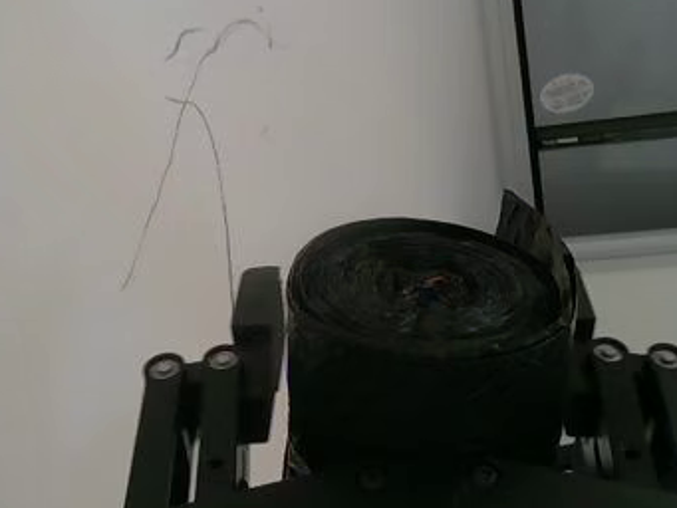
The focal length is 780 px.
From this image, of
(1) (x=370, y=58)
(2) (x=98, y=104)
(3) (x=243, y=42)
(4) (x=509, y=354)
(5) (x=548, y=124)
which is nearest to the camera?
(4) (x=509, y=354)

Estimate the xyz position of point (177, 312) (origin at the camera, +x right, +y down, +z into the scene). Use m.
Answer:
(-0.071, 0.026, 0.355)

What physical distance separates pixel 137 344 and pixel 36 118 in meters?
0.106

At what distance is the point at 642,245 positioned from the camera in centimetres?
92.1

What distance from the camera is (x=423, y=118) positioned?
68.6 cm

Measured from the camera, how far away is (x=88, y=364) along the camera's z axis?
0.997ft

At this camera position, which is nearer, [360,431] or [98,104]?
[360,431]

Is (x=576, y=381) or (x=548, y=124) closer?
(x=576, y=381)

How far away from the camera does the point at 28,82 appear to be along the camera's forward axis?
26.6 cm

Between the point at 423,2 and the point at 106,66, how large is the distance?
439 millimetres

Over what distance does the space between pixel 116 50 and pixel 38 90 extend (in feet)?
0.140

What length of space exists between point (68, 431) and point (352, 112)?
0.302 m

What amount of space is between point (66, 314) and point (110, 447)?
0.058m

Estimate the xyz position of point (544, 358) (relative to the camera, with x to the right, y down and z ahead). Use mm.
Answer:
(37, 19, 138)

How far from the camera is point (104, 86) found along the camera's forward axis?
299mm

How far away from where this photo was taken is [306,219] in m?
0.465

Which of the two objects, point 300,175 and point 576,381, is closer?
point 576,381

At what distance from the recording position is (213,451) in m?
0.146

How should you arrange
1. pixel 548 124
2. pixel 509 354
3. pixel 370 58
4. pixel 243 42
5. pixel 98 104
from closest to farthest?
pixel 509 354
pixel 98 104
pixel 243 42
pixel 370 58
pixel 548 124

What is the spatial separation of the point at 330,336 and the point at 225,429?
0.093ft

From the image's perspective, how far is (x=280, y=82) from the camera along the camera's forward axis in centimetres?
42.7

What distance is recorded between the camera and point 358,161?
0.539 metres

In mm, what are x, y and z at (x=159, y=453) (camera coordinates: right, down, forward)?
(-33, 36, 147)
